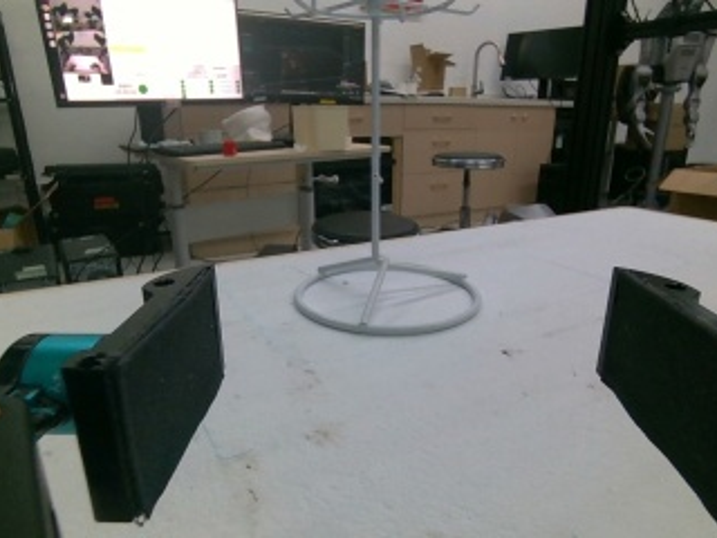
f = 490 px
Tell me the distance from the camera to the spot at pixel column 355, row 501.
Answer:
About 0.18m.
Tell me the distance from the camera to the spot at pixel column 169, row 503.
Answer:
About 0.18m.
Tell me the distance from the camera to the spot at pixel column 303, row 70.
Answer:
About 1.91m.
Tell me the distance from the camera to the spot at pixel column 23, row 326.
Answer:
About 0.32m.
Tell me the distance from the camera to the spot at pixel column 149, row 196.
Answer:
About 2.55m.
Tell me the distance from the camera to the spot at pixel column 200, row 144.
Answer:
About 1.56m.
